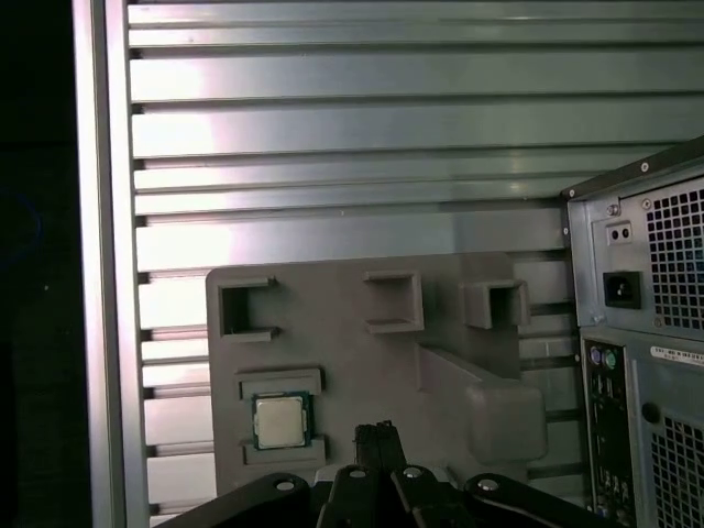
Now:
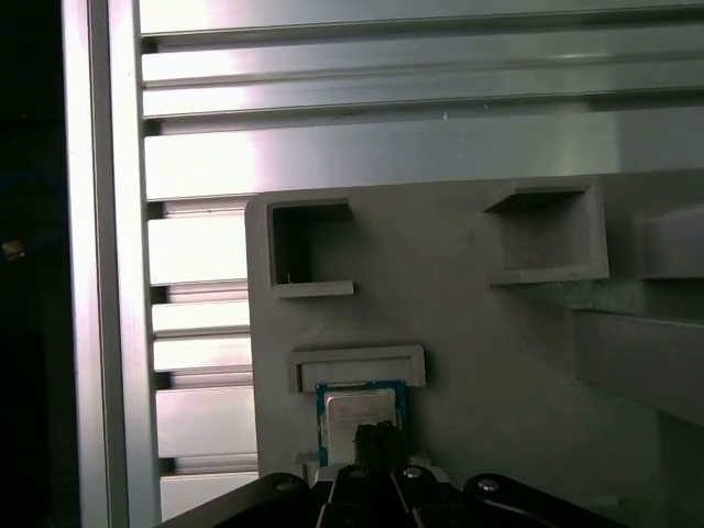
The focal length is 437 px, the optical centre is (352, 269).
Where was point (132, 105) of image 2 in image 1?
[126, 205]
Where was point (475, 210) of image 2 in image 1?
[358, 280]
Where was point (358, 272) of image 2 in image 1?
[280, 320]
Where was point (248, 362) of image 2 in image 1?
[206, 380]
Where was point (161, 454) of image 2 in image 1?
[147, 443]
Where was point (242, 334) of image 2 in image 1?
[202, 361]
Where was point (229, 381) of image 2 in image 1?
[193, 392]
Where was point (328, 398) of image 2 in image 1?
[259, 403]
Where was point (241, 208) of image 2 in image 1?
[202, 275]
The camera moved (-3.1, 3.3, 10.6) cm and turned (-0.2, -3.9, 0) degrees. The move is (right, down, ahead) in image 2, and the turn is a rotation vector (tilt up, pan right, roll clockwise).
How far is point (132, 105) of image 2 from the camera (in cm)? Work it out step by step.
Match in image 1: (126, 205)
Lens distortion: small
Without the rotation = (126, 205) rotated by (0.2, 3.9, 0) degrees = (162, 206)
Parallax in y = 206 − 105 = 101 px
Pixels from centre = 206 − 269 = -63 px
Depth = (focal length × move down − pixels from centre × move ahead) ÷ parallax = (437 × 3.3 − (-63) × 10.6) ÷ 101 = (1442.1 − (-667.8)) ÷ 101 = 2109.9 ÷ 101 = 20.9 cm
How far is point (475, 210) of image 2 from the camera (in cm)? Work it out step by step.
Match in image 1: (358, 280)
Lens distortion: small
Without the rotation = (358, 280) rotated by (0.2, 3.9, 0) degrees = (388, 279)
Parallax in x = 388 − 475 = -87 px
Pixels from centre = 388 − 352 = 36 px
Depth = (focal length × move right − pixels from centre × move ahead) ÷ parallax = (437 × (-3.1) − 36 × 10.6) ÷ (-87) = (-1354.7 − 381.6) ÷ (-87) = -1736.3 ÷ (-87) = 20.0 cm
